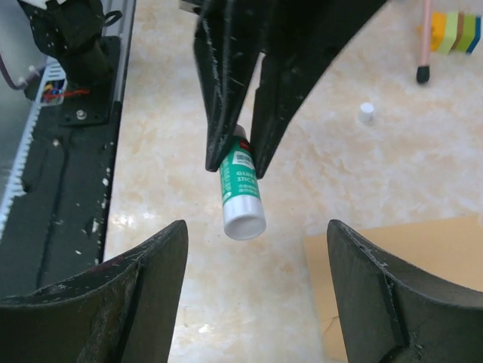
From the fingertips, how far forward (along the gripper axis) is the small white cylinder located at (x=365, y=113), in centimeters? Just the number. 29.8
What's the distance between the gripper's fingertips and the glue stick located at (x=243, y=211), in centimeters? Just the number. 1.1
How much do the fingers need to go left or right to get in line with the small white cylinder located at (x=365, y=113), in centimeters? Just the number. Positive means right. +14.7
